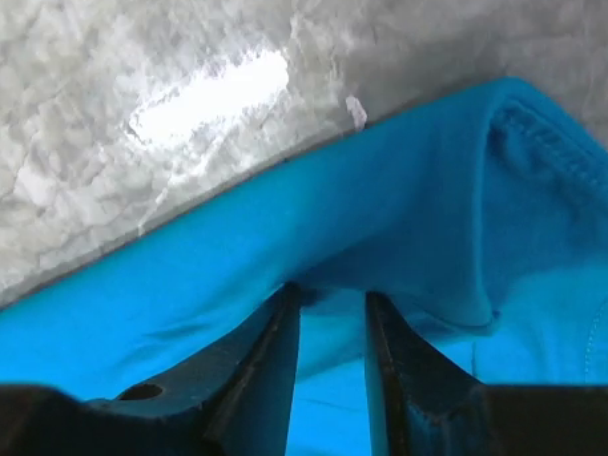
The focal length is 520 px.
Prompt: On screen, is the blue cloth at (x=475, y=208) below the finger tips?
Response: No.

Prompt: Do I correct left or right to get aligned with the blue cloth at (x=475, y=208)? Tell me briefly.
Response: Right, no doubt.

